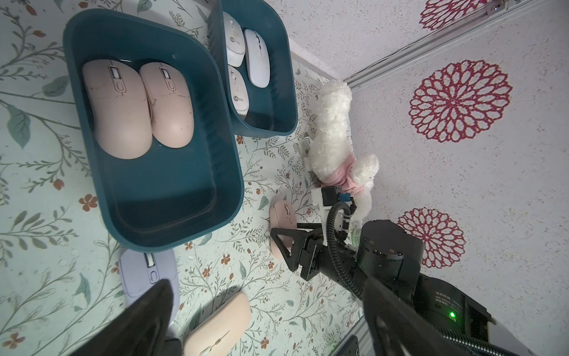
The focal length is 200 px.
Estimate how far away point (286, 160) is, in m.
0.452
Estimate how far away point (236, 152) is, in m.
0.295
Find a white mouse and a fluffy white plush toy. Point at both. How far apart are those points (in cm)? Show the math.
White mouse: pixel (257, 55), depth ≈ 41.3 cm
Fluffy white plush toy: pixel (330, 160), depth ≈ 45.0 cm
Difference across the image ≈ 25.9 cm
Depth difference = 45.0 − 41.3 = 3.7 cm
Distance = √(difference across the image² + depth difference²) = √(25.9² + 3.7²) = 26.2 cm
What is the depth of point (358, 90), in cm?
75.4
